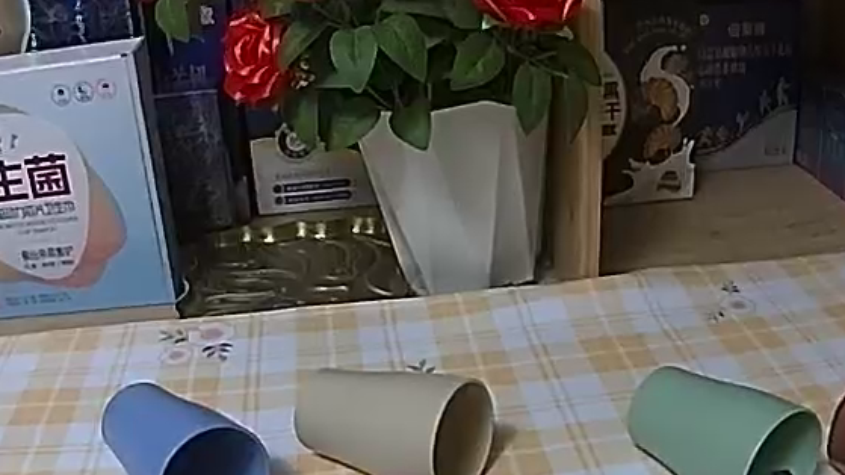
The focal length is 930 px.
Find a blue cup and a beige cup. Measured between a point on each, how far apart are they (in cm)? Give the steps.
Blue cup: pixel (176, 436), depth ≈ 48.9 cm
Beige cup: pixel (377, 422), depth ≈ 51.7 cm
Offset across the image ≈ 10.9 cm
Depth offset = 51.7 - 48.9 = 2.8 cm
Distance = √(offset across the image² + depth offset²) = √(10.9² + 2.8²) = 11.3 cm
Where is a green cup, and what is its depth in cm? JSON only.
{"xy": [721, 436], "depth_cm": 46.3}
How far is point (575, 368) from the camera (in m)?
0.64
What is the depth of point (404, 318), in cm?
73.4
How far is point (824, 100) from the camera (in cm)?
93.4
